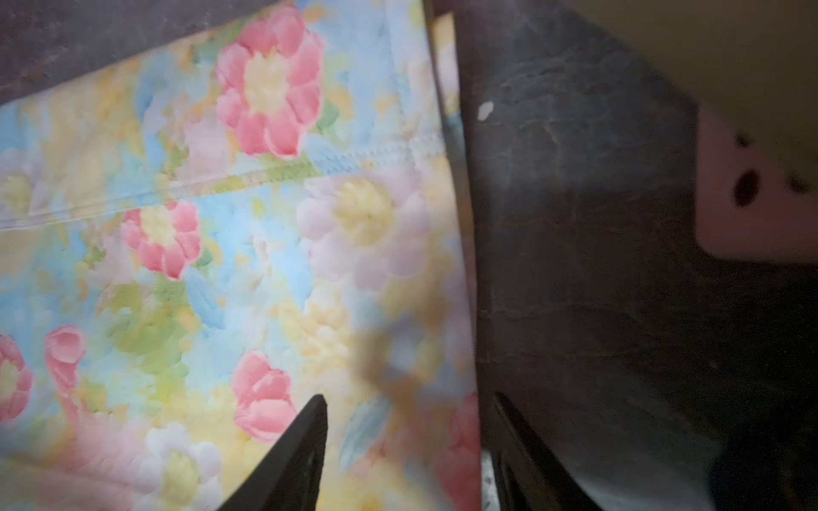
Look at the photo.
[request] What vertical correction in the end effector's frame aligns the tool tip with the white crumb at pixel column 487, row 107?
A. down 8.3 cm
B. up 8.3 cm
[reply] B.
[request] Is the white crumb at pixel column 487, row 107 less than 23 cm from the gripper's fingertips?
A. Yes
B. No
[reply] A.
